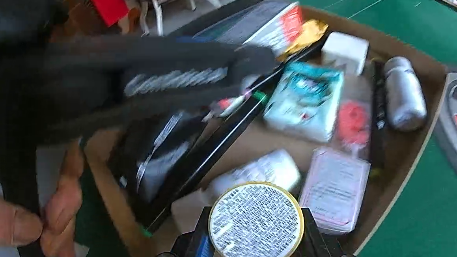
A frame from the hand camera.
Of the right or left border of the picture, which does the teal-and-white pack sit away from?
Left
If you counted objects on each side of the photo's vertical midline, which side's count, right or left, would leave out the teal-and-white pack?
Left
